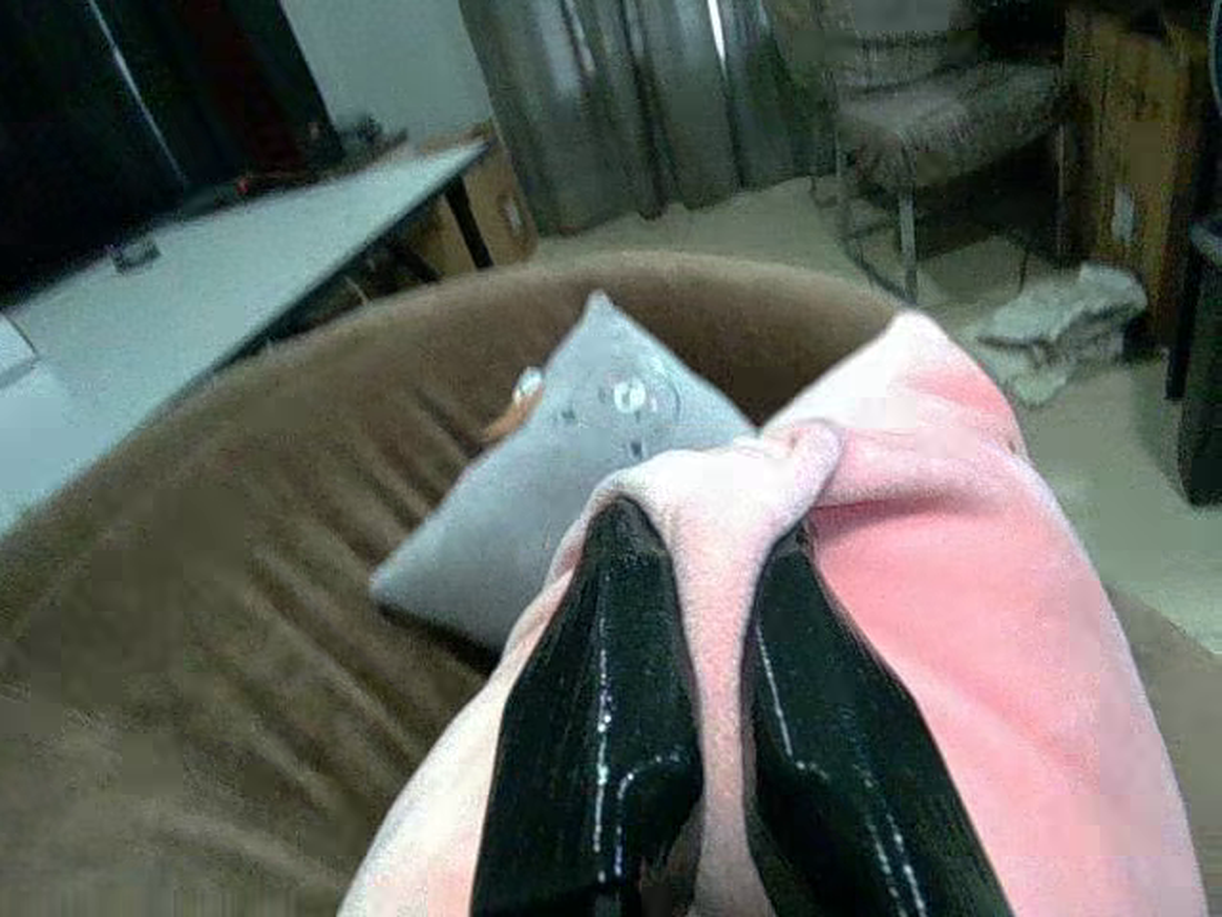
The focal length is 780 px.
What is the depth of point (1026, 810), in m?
0.092
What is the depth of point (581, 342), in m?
0.617
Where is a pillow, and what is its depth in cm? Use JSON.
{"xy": [621, 402], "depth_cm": 56.3}
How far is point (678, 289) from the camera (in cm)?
67.7
